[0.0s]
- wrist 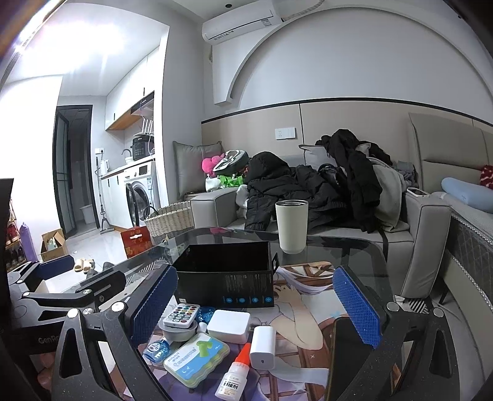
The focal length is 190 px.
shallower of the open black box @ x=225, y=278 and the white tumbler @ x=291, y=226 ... the open black box
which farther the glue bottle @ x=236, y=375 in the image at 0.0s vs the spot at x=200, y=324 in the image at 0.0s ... the spot at x=200, y=324 in the image at 0.0s
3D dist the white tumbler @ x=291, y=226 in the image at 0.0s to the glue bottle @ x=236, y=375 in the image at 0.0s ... 359 mm
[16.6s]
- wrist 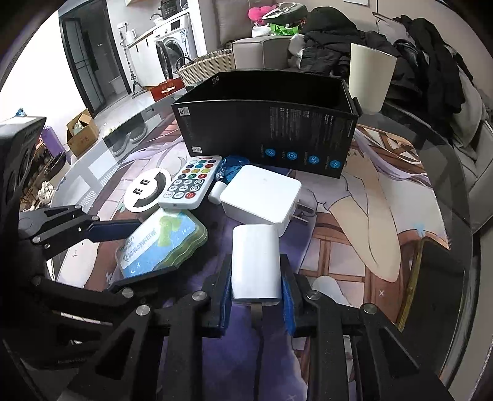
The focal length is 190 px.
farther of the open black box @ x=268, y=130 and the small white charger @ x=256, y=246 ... the open black box
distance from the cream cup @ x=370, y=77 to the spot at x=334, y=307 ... 338 mm
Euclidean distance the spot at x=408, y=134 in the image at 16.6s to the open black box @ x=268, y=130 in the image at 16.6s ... 297 mm
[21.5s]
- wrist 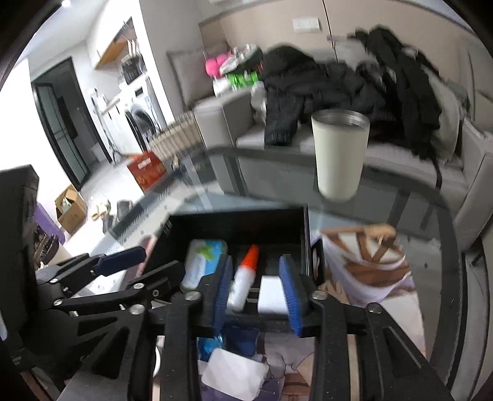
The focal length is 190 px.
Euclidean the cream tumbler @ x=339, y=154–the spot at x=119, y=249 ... 442 mm
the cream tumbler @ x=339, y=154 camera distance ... 227 mm
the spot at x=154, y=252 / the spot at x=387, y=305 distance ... 281 mm
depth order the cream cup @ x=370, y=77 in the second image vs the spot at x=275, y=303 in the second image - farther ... the cream cup @ x=370, y=77 in the second image
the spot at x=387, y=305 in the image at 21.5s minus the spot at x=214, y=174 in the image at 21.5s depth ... -300 mm
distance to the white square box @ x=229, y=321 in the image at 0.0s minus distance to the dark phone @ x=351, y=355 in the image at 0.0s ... 75 mm
